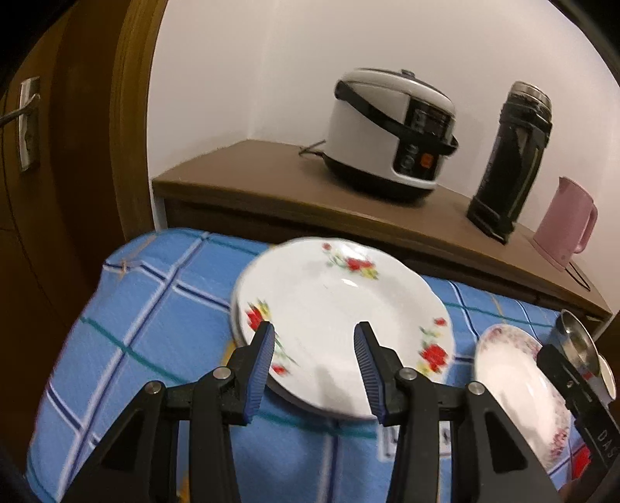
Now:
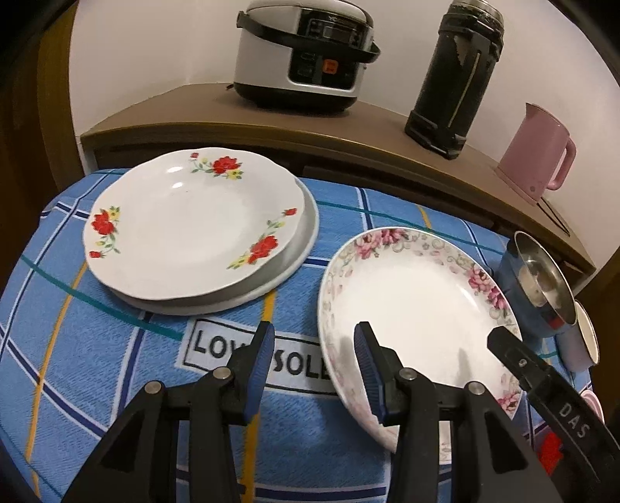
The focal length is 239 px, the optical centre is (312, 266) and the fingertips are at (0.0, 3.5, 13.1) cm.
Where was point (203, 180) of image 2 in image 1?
[340, 276]
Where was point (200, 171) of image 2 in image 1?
[335, 266]
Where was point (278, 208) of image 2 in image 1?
[424, 316]
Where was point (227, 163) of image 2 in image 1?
[361, 261]
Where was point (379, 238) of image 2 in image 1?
[488, 335]
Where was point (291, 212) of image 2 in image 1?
[441, 322]
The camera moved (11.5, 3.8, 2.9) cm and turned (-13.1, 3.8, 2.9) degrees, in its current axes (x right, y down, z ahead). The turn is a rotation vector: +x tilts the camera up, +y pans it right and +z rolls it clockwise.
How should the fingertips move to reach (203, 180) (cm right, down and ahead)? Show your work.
Same point in image 1: (340, 276)
Lens distortion: too large to triangulate
Estimated depth: about 20.0 cm
Right of the camera: about -10.4 cm
Down from the camera: about -8.2 cm
Offset = (right, down, depth) - fingertips = (-10.4, -8.2, 20.0) - (0.0, 3.5, 13.1) = (-10.4, -11.7, 6.9) cm
Would closing now pinch that exact spot? no
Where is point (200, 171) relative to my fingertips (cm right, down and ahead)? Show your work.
Same point in image 1: (335, 266)
Lens distortion: too large to triangulate
Estimated depth: about 20.0 cm
Right of the camera: about -10.8 cm
Down from the camera: about -9.2 cm
Offset = (right, down, depth) - fingertips = (-10.8, -9.2, 20.0) - (0.0, 3.5, 13.1) = (-10.8, -12.7, 6.9) cm
Would closing now pinch that exact spot? no
